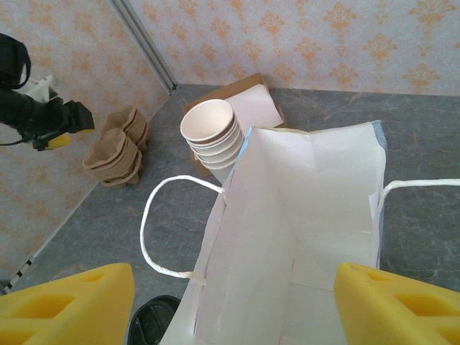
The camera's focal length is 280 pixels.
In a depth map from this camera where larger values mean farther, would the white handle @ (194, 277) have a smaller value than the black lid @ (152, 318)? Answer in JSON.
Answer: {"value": "yes"}
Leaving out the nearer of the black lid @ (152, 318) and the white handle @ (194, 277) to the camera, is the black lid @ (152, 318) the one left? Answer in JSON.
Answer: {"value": "yes"}
